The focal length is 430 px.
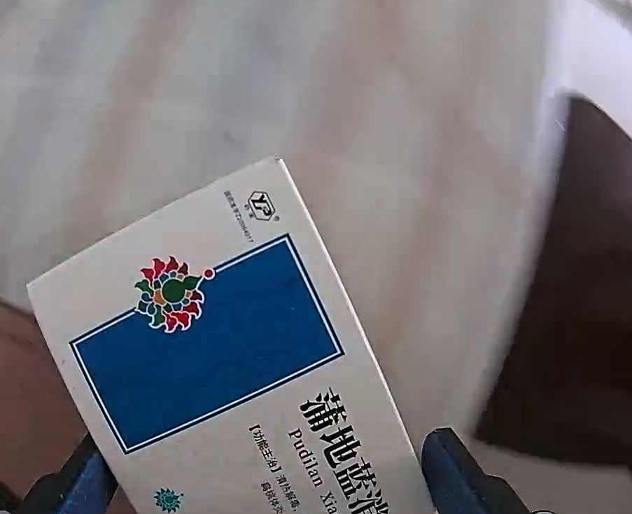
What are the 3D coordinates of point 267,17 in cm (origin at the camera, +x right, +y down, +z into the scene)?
(-1.6, -9.1, 14.5)

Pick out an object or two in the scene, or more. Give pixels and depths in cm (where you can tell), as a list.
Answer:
- striped tablecloth [148, 71]: 14.2 cm
- blue panel [231, 399]: 9.2 cm
- dark chair [616, 287]

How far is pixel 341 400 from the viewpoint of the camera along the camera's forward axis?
0.096 meters

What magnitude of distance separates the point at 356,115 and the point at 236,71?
4.5cm

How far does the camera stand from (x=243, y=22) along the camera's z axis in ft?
0.475

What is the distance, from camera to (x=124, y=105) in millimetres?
142

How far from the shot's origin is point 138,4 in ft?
0.465

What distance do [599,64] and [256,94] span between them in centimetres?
16.5

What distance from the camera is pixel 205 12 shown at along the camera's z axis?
143mm

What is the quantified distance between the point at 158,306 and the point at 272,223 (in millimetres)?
32

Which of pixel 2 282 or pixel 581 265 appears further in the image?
pixel 581 265

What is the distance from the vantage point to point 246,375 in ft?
0.306

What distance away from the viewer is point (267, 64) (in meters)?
0.144

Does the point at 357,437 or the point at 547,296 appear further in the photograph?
the point at 547,296

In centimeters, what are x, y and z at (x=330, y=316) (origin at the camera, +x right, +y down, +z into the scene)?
(0.3, 1.3, 9.7)

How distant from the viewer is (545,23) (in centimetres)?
15.9

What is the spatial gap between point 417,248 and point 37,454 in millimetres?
174

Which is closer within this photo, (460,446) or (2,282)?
(460,446)
